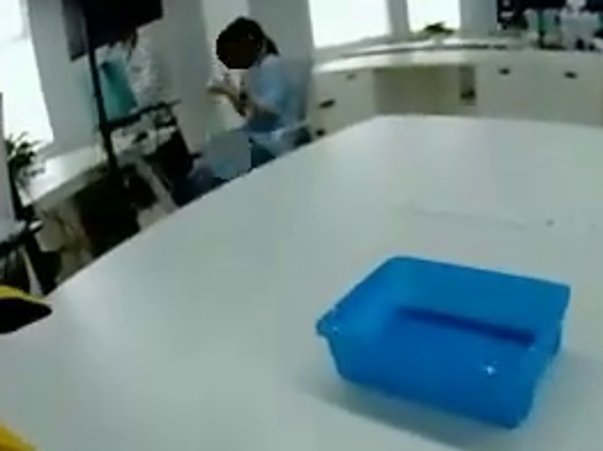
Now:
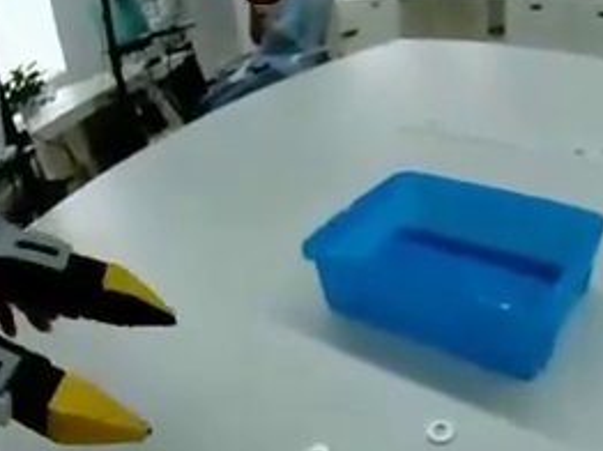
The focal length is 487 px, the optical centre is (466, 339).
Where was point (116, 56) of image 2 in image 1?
[106, 131]
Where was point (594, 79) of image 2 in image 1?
[562, 147]
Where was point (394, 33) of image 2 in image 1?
[370, 106]
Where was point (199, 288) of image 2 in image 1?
[218, 359]
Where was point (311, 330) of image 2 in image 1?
[326, 395]
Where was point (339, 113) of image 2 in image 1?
[329, 195]
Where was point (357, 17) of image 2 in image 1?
[334, 88]
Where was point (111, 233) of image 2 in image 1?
[125, 310]
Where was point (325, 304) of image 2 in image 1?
[337, 374]
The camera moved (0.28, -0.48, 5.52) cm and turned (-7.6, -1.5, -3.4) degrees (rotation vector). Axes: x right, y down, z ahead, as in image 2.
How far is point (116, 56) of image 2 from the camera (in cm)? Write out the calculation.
In image 1: (106, 131)
Lens distortion: too large to triangulate
Depth ≈ 117.1 cm
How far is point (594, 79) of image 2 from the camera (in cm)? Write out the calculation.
In image 1: (562, 147)
Lens distortion: too large to triangulate
Depth ≈ 75.0 cm
